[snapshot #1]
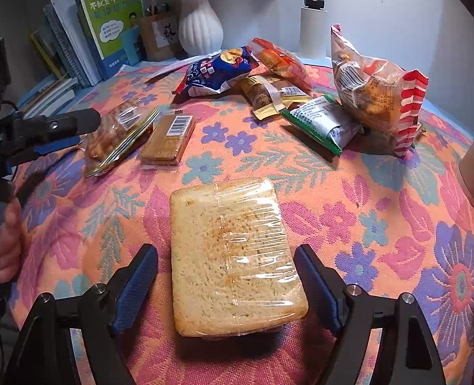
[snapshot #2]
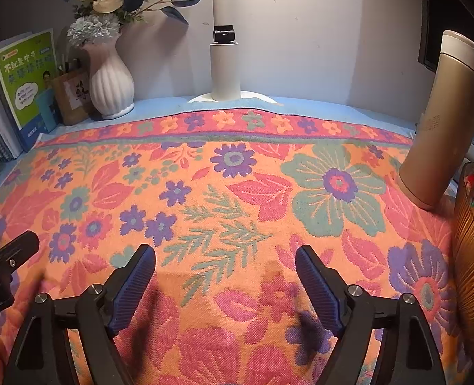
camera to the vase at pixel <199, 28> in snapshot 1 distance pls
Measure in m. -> 0.307 m
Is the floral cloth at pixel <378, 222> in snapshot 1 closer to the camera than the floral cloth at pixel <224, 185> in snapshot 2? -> Yes
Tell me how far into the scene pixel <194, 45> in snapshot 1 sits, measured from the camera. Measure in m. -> 0.337 m
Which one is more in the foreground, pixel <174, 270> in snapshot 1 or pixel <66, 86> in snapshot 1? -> Pixel <174, 270> in snapshot 1
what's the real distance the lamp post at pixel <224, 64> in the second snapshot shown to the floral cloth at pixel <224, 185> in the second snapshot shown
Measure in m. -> 0.209 m
